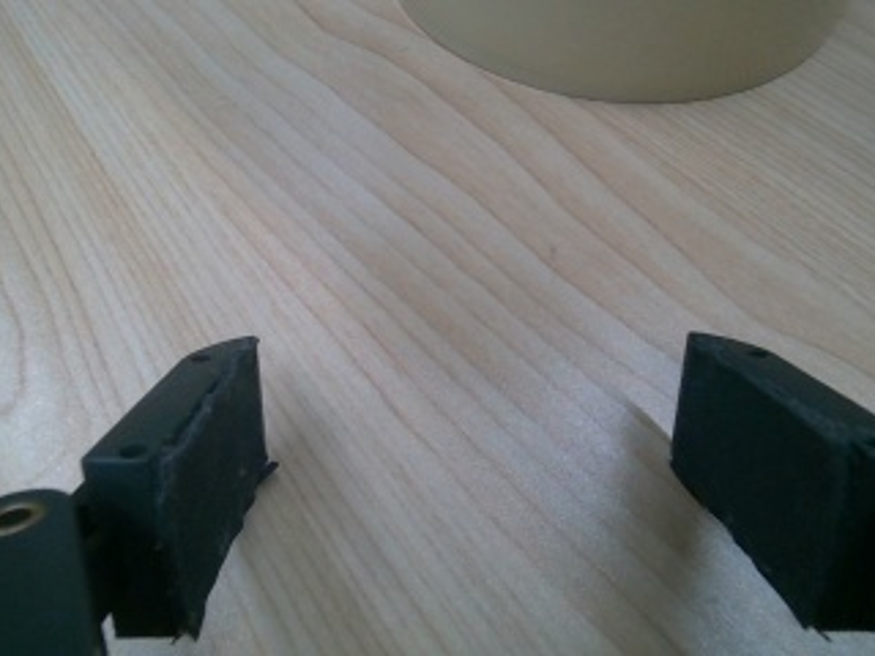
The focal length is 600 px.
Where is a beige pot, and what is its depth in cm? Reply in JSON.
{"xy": [633, 50], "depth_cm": 13.9}
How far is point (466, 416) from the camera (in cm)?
10.8
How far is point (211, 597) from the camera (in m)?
0.093
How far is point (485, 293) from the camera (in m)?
0.121
